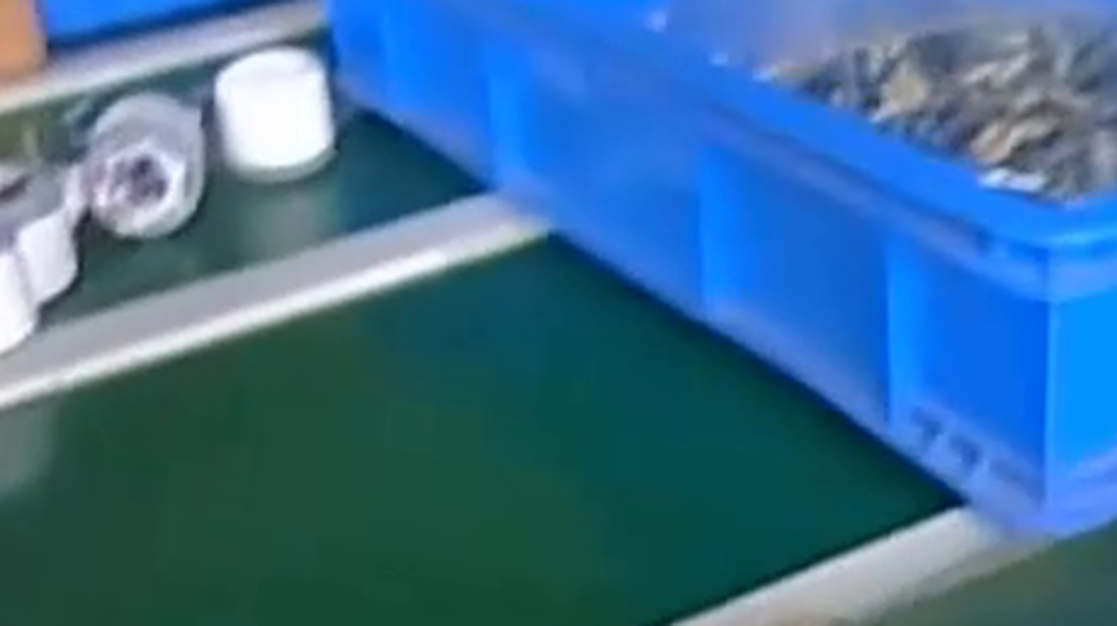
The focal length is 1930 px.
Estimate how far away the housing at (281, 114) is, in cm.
103.3
